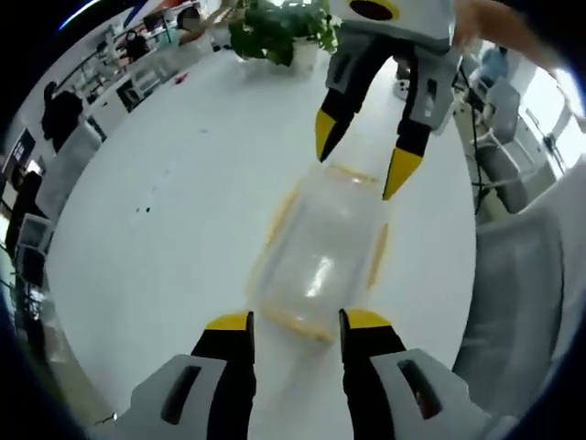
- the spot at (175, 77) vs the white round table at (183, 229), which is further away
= spot at (175, 77)
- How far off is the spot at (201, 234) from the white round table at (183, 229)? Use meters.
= 0.037
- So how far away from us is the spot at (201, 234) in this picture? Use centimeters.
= 26.4
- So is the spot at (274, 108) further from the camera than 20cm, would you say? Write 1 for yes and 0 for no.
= 1
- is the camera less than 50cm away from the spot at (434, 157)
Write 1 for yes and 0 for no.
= 1
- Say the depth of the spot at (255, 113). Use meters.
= 0.380
